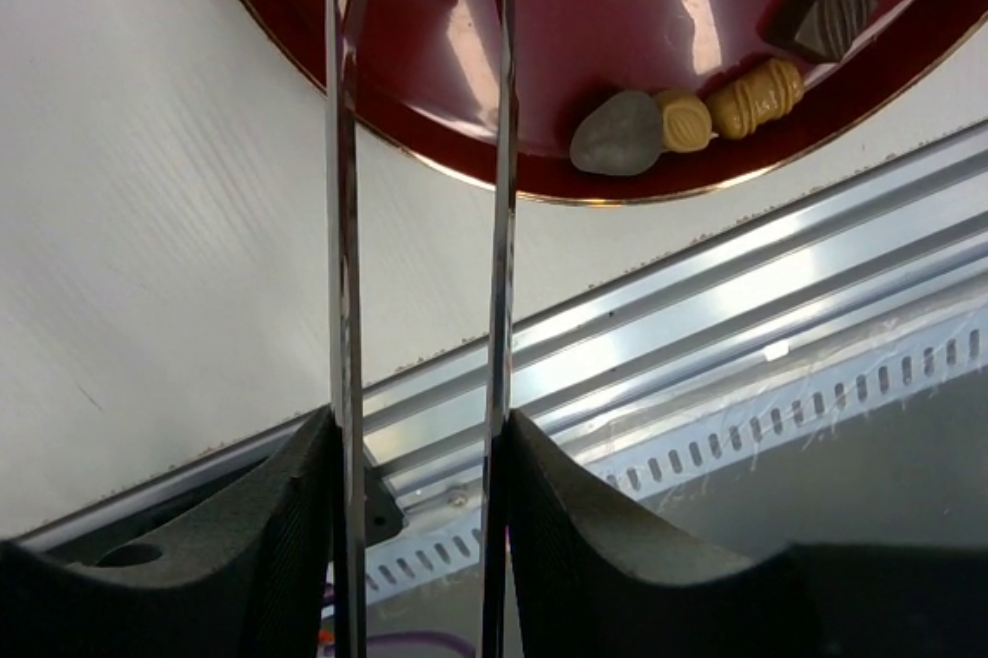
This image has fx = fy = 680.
depth at the red plate at <650, 7>	24.0 centimeters
lateral correction for the red plate at <650, 7>	right
the chocolate at <823, 13> depth value	23.0 centimeters
